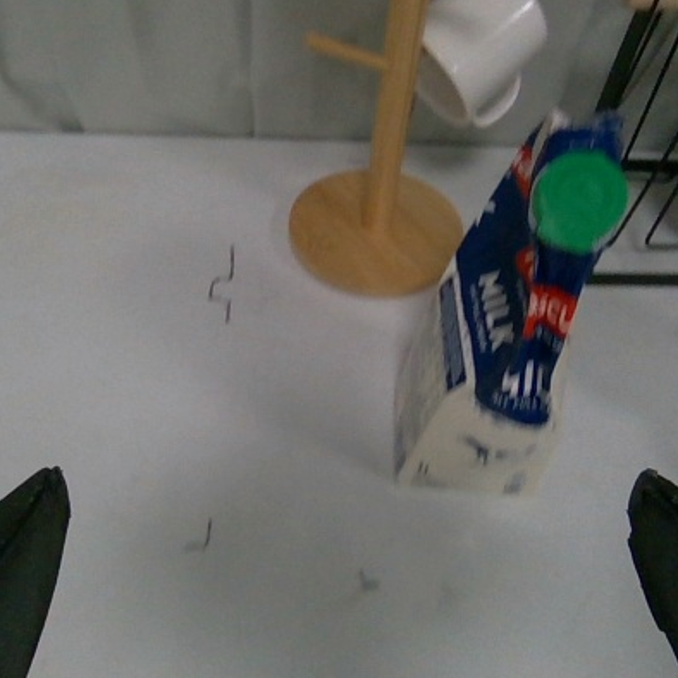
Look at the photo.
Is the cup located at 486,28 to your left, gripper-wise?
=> no
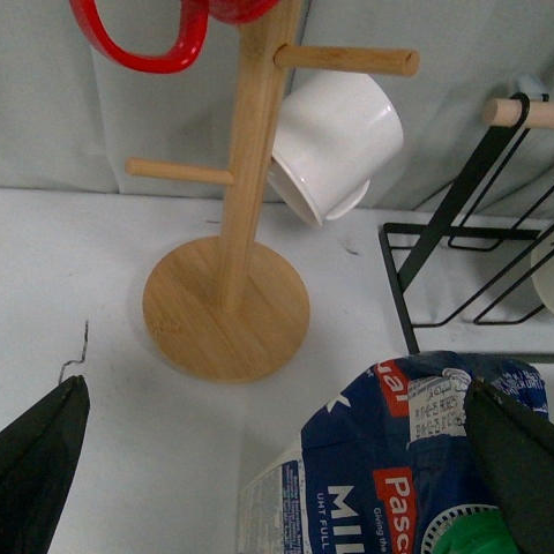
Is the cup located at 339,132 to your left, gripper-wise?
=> no
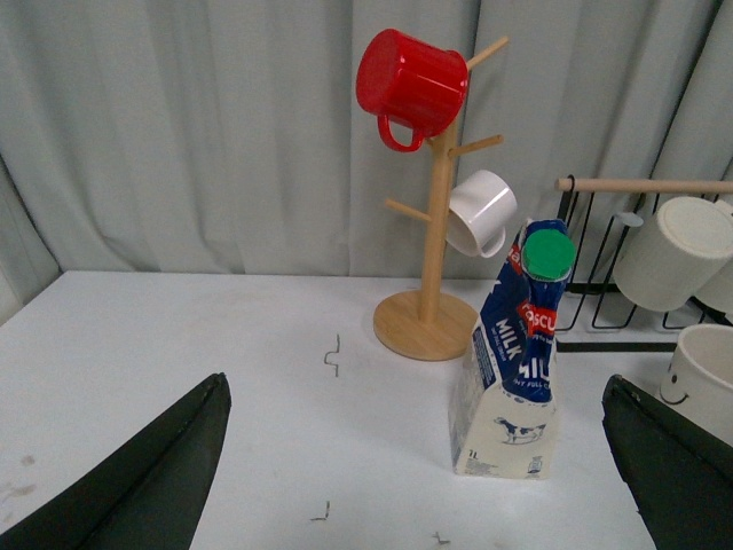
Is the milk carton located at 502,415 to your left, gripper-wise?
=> no
